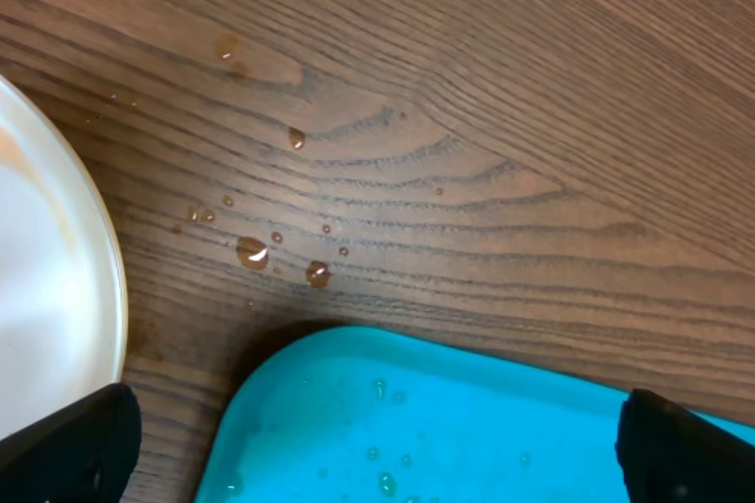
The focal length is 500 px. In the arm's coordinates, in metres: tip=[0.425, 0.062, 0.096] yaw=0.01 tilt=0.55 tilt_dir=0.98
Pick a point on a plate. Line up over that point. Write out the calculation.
Plate: at (8, 285)
Going straight down, the gripper lands at: (290, 319)
Offset right in the image ≈ -0.092 m
Offset up in the image ≈ 0.016 m
Image right, in the arm's axes = (cos(yaw), sin(yaw)) = (cos(0.01), sin(0.01)) = (1.000, 0.010)
Image up, in the arm's axes = (-sin(yaw), cos(yaw)) = (-0.010, 1.000)
Move = offset right * image right + offset up * image up = -0.092 * (1.000, 0.010) + 0.016 * (-0.010, 1.000) = (-0.092, 0.015) m
New position = tip + move = (0.425, 0.062) + (-0.092, 0.015) = (0.333, 0.077) m
Length of the move = sqrt((-0.092)^2 + 0.015^2) = 0.093 m
Already lined up (within 0.02 m)? 0.093 >= 0.02, so no
